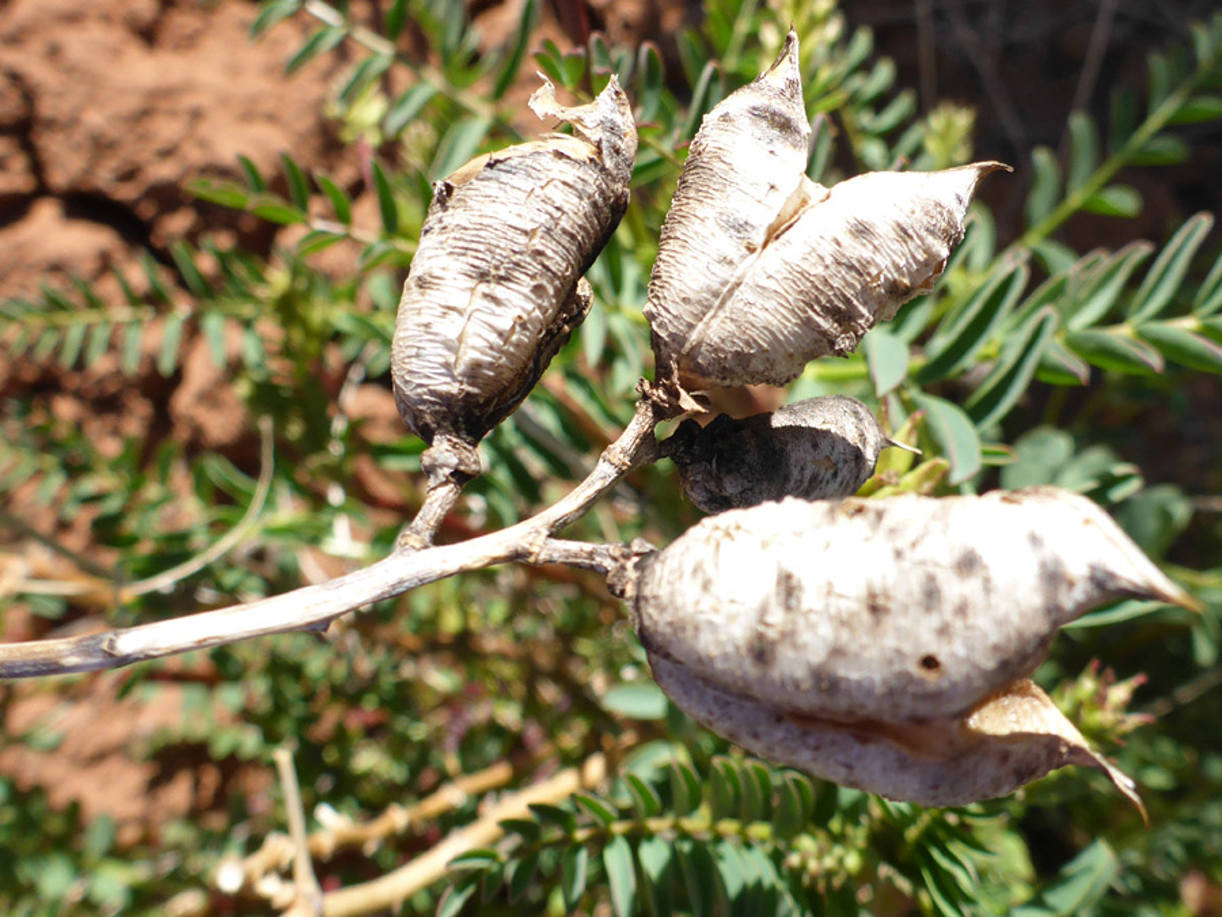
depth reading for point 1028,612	5 centimetres
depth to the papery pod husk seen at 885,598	5 centimetres
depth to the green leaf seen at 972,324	10 centimetres
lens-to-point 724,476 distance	7 centimetres
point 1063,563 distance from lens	5 centimetres
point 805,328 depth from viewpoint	6 centimetres
